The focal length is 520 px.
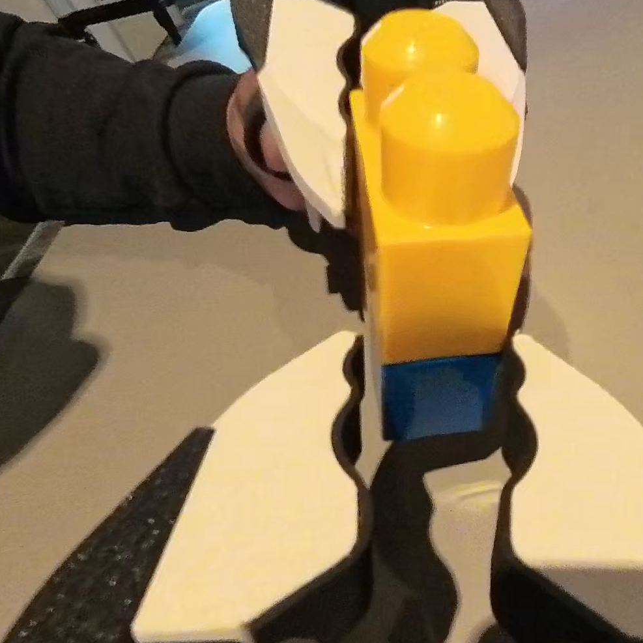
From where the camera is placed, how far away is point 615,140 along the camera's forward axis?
10.59 inches

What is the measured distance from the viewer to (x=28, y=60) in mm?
386

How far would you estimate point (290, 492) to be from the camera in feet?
0.260

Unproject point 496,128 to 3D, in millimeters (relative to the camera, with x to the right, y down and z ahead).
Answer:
(32, -34, 91)

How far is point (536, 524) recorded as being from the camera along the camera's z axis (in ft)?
0.219

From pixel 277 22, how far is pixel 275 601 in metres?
0.175

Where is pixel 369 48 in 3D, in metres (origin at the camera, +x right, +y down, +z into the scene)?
(0.013, -0.060, 0.124)

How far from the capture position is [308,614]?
0.219 ft

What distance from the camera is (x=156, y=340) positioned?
0.305 m

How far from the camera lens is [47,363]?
32.8cm

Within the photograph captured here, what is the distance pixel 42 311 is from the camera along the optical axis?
0.369 metres

